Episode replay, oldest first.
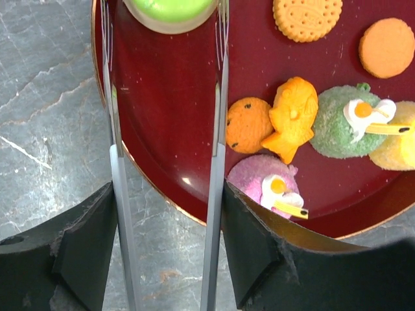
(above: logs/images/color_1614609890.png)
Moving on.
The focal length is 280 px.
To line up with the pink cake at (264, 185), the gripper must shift right.
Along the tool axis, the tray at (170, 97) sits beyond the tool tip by 8.9 cm.
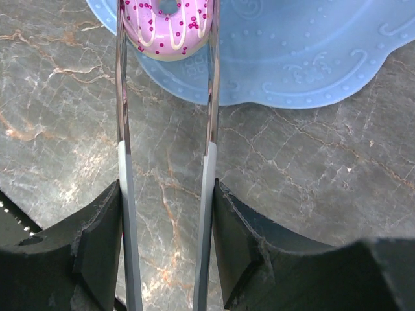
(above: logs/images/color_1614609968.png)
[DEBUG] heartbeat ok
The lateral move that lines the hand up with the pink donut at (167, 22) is 0.1 cm left.
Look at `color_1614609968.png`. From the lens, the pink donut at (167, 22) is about 17.4 cm away.
